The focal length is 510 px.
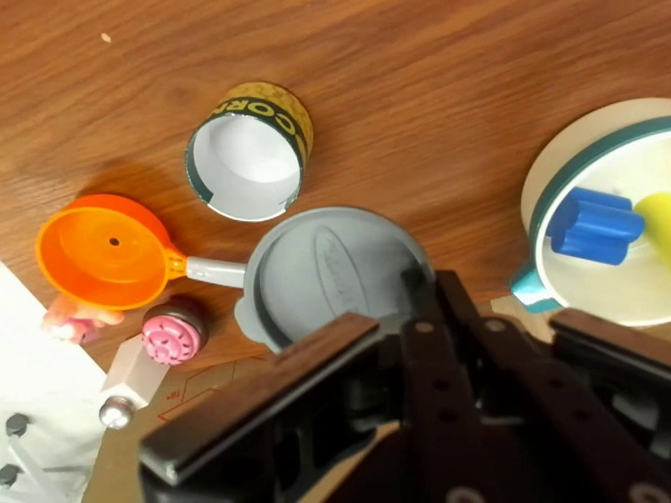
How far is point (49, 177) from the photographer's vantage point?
35.7 cm

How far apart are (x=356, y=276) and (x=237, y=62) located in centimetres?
17.6

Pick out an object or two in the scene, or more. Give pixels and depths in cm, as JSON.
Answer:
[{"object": "lid", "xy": [330, 272], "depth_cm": 18.9}]

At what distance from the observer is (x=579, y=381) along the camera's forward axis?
98 mm

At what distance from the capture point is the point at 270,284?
195 millimetres

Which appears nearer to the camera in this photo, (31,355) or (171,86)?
(171,86)

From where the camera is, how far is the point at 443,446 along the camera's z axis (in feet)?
0.26

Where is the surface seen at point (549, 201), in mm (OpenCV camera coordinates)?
(111, -26, 265)

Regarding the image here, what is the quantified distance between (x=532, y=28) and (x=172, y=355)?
0.32m

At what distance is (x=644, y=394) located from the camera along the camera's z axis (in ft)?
0.35

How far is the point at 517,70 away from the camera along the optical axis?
0.932 feet

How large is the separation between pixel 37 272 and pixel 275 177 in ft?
0.78

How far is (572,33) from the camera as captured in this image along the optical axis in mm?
270

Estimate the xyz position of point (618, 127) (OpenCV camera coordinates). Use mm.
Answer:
(143, -63, 257)

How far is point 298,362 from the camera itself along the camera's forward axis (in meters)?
0.11

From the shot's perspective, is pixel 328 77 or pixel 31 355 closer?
pixel 328 77

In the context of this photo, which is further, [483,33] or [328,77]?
[328,77]

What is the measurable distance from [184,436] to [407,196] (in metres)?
0.26
